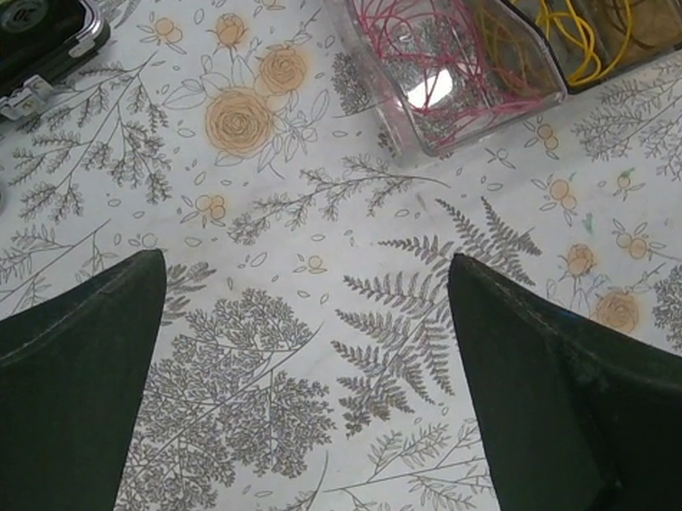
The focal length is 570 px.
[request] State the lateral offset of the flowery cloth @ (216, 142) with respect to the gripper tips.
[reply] 5.5 centimeters to the left
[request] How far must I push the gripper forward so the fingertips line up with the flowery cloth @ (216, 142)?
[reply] 15.2 centimeters
